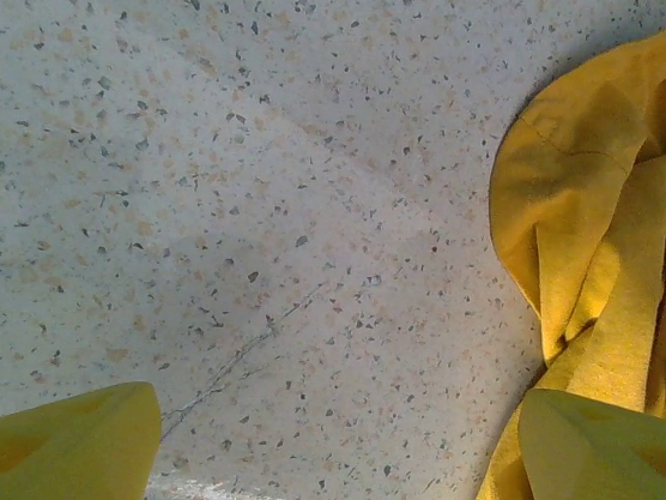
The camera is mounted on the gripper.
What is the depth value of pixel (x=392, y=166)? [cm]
15.9
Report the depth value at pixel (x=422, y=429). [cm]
18.4
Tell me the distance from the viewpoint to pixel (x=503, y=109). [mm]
179
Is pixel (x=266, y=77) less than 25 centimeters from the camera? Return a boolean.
true
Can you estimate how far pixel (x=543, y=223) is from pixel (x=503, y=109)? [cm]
4.7
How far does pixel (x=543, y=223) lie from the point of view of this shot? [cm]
17.9
